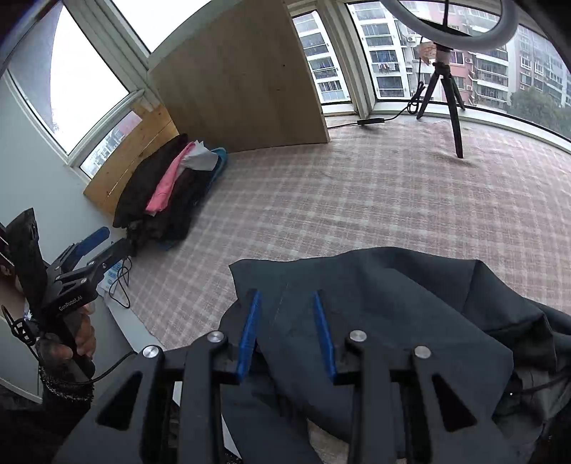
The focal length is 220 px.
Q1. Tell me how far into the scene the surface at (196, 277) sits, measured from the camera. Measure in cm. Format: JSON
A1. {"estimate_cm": 40.0}

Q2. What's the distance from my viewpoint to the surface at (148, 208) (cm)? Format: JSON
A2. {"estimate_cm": 43.1}

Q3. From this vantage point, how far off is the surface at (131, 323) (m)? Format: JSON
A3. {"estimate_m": 0.412}

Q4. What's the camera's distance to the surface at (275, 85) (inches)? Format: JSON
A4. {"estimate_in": 16.1}

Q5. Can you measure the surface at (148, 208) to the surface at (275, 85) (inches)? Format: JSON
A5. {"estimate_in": 15.9}

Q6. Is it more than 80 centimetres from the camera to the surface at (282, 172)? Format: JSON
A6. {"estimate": false}

